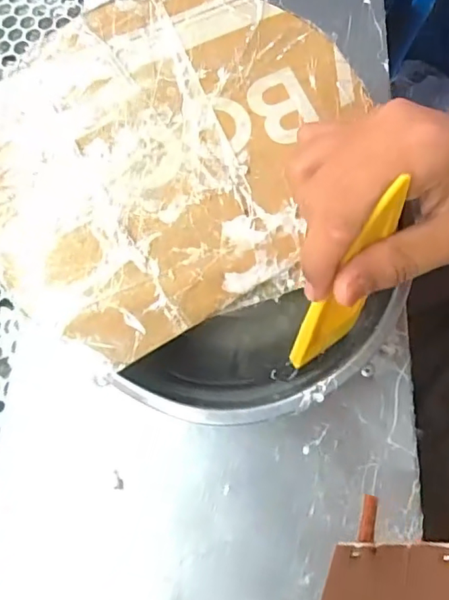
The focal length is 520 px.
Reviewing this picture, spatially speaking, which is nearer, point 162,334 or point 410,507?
point 162,334

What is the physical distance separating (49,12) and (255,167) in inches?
10.73

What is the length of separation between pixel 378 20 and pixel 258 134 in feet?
0.593

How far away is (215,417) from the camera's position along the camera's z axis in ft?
0.917

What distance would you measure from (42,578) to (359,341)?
0.726 feet

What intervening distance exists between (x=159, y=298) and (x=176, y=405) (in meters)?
0.053

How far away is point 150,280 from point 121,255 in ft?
0.068

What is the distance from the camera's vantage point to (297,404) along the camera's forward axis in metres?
0.276

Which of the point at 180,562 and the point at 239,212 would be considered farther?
the point at 180,562

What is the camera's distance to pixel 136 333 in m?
0.278

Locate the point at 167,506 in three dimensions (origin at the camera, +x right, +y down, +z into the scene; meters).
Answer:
(-0.029, 0.110, 0.330)

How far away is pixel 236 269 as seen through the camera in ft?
0.906

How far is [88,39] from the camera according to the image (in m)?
0.303

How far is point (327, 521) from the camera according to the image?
1.052 ft

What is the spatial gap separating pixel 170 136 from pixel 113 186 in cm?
4.2

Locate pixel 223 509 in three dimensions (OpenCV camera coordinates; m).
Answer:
(0.002, 0.112, 0.326)

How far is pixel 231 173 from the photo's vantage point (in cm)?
28.4

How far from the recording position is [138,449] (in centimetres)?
33.6

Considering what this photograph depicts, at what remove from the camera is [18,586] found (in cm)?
34.9

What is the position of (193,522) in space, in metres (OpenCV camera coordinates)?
(-0.015, 0.118, 0.327)
